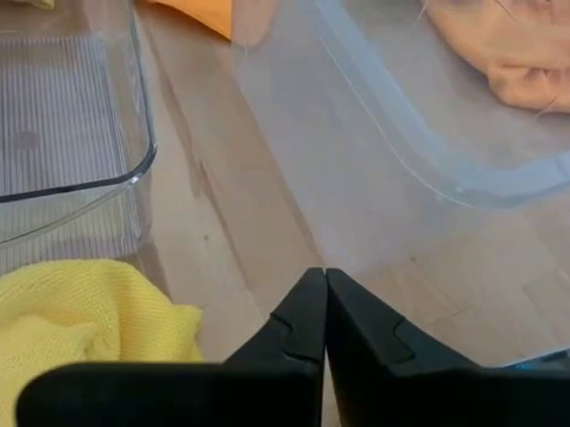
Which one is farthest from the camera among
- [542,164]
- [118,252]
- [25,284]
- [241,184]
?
[241,184]

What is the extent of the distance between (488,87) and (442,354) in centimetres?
40.4

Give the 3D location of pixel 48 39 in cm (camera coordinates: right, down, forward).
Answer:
(-19.0, -14.0, 31.0)

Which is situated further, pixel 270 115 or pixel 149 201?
pixel 270 115

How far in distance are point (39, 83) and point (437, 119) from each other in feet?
1.078

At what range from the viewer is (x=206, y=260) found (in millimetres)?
244

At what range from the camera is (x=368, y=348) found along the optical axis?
64 millimetres

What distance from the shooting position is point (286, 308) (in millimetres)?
77

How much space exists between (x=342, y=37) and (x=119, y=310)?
158 mm

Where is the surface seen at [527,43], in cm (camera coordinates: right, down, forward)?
(24.6, -17.2, 38.1)

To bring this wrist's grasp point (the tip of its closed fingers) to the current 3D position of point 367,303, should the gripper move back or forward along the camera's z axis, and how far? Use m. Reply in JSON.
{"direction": "back", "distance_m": 0.028}

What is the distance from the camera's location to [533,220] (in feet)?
1.018

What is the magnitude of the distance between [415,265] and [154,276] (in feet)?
0.572

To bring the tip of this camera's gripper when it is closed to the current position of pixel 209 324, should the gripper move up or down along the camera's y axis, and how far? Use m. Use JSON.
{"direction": "down", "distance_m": 0.046}

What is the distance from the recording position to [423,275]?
0.267m

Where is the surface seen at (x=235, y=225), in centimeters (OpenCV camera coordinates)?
(-3.3, 0.8, 26.0)

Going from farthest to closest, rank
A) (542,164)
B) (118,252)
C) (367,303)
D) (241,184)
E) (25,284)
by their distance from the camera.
(241,184)
(118,252)
(25,284)
(542,164)
(367,303)

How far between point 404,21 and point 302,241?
0.300m

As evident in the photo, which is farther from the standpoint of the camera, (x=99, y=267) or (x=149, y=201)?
(x=149, y=201)

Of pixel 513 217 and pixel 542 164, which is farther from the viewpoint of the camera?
pixel 513 217

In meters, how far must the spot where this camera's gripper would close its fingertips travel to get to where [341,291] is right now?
0.022

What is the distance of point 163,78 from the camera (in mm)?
312

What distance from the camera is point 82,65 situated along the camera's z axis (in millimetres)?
303

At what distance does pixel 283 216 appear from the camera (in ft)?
0.886

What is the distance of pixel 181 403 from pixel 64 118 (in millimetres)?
296

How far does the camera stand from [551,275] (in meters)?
0.286

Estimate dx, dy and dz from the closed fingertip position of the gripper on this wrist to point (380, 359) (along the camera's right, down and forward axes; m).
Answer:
(0.002, 0.004, -0.049)
